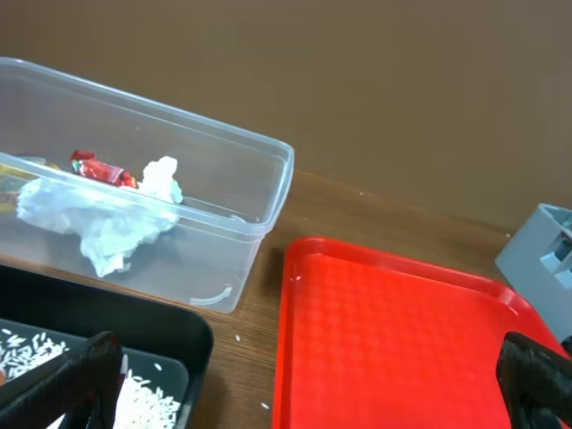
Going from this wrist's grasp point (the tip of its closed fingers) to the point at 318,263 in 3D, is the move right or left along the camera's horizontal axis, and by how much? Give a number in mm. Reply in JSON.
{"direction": "right", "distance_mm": 30}

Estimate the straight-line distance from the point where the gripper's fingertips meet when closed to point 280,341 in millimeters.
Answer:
218

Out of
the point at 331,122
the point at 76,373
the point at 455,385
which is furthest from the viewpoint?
the point at 331,122

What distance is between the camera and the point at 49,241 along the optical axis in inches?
12.41

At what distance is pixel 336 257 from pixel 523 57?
38.6 cm

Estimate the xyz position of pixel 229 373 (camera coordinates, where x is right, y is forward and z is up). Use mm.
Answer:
(-41, 283, -115)

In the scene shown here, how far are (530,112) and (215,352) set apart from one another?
544 mm

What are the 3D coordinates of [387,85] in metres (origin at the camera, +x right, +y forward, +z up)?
(0.146, 0.545, 0.185)

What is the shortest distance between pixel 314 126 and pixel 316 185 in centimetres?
8.8

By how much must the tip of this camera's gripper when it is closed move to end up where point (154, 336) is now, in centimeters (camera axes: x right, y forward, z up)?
(-9.6, 17.7, -5.0)

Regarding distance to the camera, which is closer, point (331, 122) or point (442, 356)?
point (442, 356)

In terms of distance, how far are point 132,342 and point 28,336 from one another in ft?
0.216

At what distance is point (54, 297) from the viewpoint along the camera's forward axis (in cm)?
26.4

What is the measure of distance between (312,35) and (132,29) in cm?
25.0

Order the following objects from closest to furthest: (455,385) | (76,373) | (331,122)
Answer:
(76,373) < (455,385) < (331,122)

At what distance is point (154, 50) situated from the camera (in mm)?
560

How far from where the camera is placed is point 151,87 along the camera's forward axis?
58.7 cm

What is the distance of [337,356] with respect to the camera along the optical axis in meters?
0.316

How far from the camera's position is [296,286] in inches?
14.90

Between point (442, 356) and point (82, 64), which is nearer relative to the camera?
point (442, 356)

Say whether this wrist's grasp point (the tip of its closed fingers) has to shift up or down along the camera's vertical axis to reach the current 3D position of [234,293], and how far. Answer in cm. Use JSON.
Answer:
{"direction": "down", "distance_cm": 3.0}

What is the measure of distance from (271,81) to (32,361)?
1.448ft

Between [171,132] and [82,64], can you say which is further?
[82,64]

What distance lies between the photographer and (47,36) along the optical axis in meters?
0.568

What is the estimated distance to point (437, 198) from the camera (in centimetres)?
62.1

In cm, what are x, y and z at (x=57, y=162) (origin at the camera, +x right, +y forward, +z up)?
(-26.2, 46.3, 6.0)

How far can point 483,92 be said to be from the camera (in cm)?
53.6
